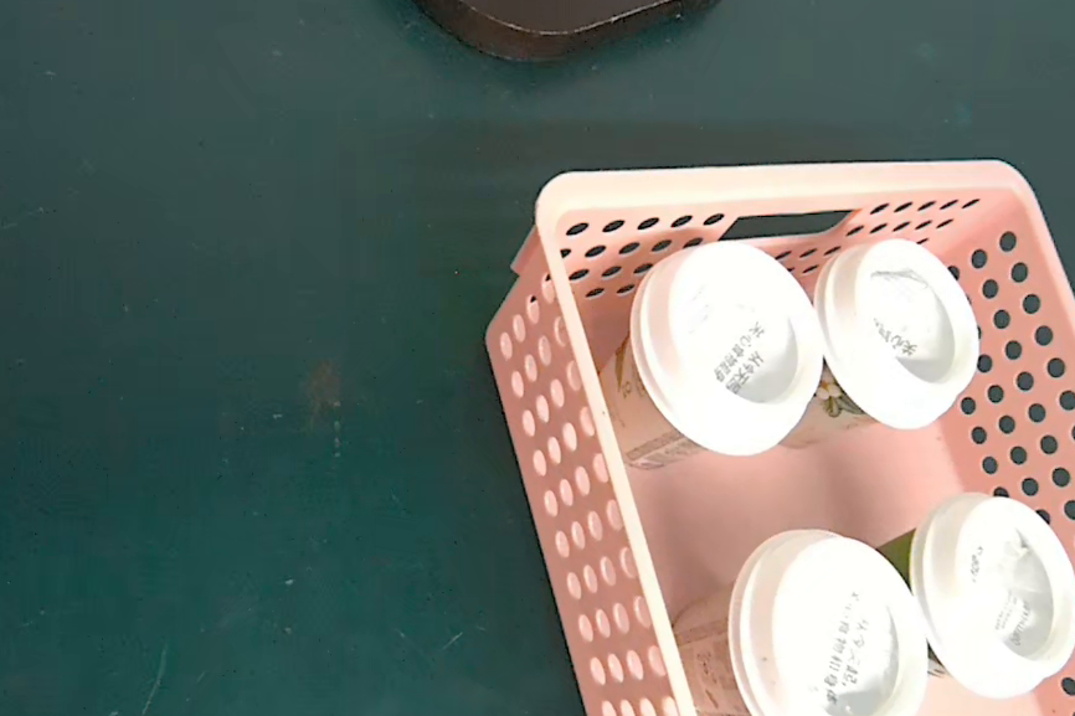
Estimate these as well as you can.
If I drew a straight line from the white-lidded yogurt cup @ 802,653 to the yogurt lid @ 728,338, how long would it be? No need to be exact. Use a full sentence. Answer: A straight line from the white-lidded yogurt cup @ 802,653 to the yogurt lid @ 728,338 would be 102 mm long.
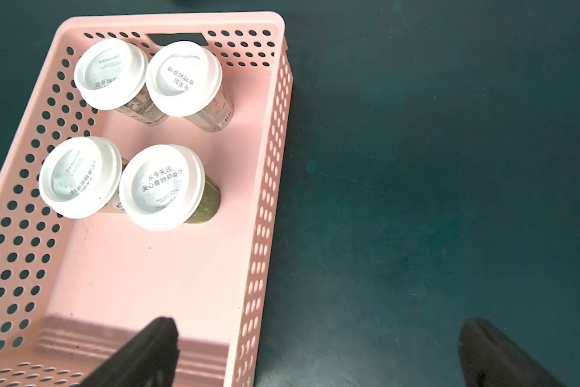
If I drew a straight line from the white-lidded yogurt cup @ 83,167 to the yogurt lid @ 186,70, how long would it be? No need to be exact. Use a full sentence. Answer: A straight line from the white-lidded yogurt cup @ 83,167 to the yogurt lid @ 186,70 would be 129 mm long.
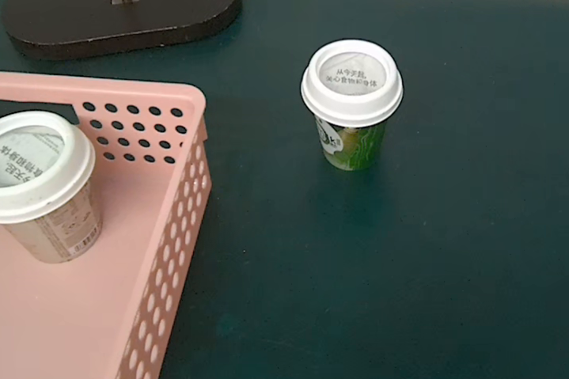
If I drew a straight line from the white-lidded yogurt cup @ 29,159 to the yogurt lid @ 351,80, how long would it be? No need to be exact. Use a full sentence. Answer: A straight line from the white-lidded yogurt cup @ 29,159 to the yogurt lid @ 351,80 would be 212 mm long.
